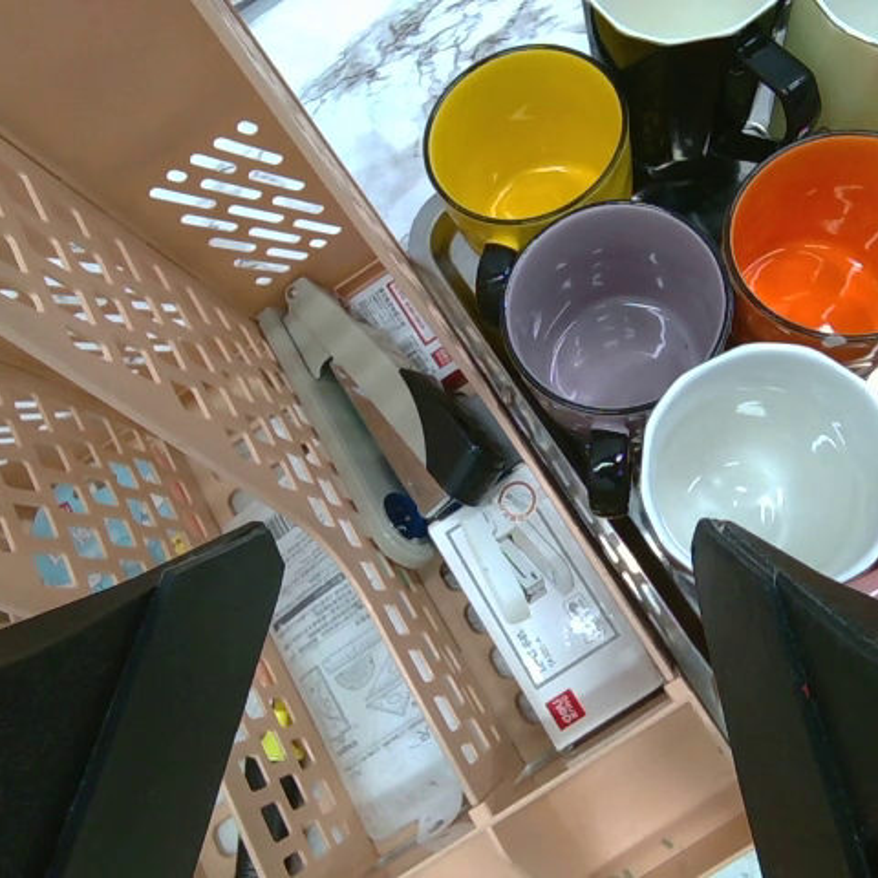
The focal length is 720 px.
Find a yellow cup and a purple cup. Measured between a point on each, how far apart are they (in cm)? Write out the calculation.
Yellow cup: at (525, 138), depth ≈ 35.5 cm
Purple cup: at (617, 311), depth ≈ 35.3 cm
Offset in the image plane ≈ 9.8 cm
Depth offset = 35.5 - 35.3 = 0.2 cm
Distance = sqrt(offset in the image plane^2 + depth offset^2) = sqrt(9.8^2 + 0.2^2) = 9.8 cm
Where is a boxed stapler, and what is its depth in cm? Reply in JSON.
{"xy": [522, 604], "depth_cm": 30.4}
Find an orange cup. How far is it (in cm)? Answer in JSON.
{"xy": [847, 229], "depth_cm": 31.8}
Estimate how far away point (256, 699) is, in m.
0.316
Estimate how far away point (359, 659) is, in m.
0.333
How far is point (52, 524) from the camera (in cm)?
26.1
